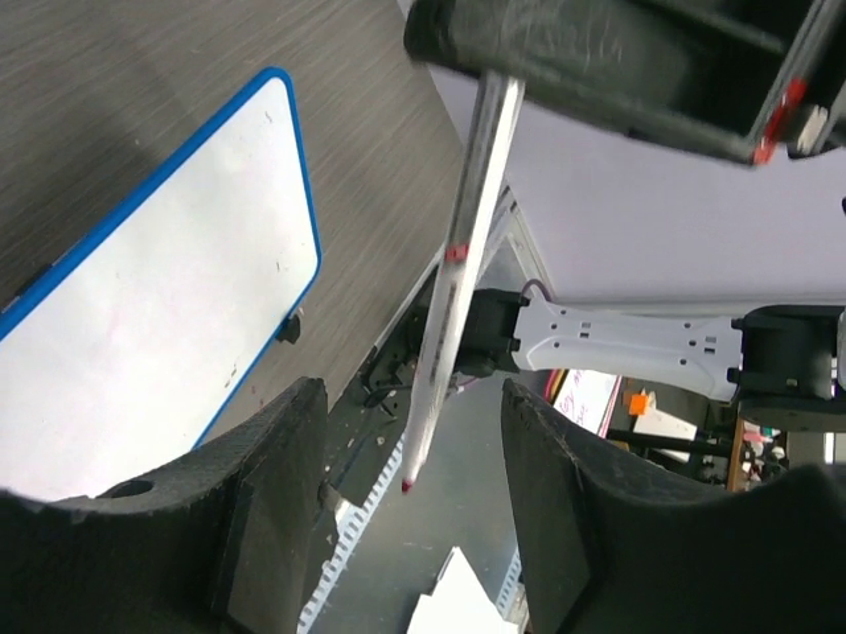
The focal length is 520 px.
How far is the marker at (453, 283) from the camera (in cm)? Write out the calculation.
Actual span ≈ 1.0 cm
Edges: (436, 279), (473, 288)
Span in pixels = sqrt((473 - 436)^2 + (288 - 279)^2) = 38 px
Distance = focal length * actual span / span in pixels = 520 * 1.0 / 38 = 13.7 cm
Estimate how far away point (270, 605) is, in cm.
8.9
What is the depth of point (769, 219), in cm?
64.2
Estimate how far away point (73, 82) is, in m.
0.346
